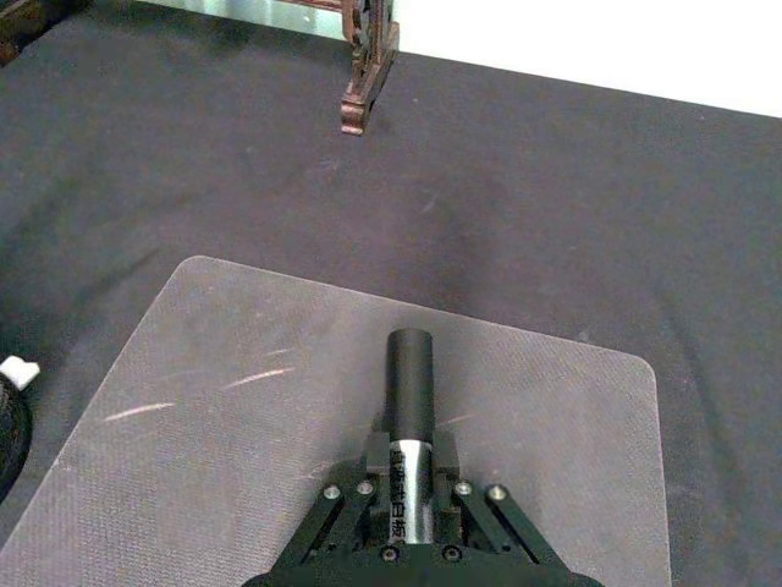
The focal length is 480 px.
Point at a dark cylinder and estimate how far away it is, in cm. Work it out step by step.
Position in the image: (411, 379)
Endpoints: (409, 329), (412, 439)
Span in the image = √((412 − 409)² + (439 − 329)²) = 110 px
True span ≈ 3.8 cm
Depth = focal length × true span / span in the image = 480 × 3.8 / 110 = 16.6 cm
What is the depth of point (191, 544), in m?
0.168
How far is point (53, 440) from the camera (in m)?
0.190
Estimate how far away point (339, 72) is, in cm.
32.8
